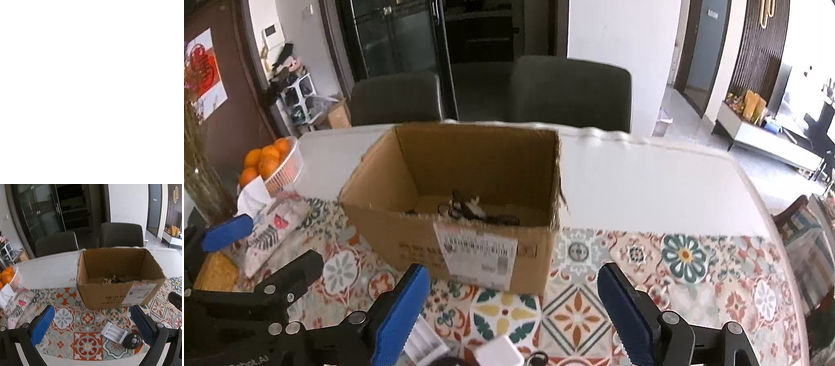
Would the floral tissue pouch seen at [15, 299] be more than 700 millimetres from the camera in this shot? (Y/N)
N
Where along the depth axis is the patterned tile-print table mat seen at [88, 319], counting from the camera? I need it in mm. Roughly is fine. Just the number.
301
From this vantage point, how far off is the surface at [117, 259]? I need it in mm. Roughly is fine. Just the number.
332
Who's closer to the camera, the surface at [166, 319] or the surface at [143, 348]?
surface at [143, 348]
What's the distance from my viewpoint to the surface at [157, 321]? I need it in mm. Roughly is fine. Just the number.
246
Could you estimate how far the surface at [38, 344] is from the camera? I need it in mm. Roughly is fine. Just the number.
234
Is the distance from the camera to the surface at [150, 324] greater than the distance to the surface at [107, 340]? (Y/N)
N
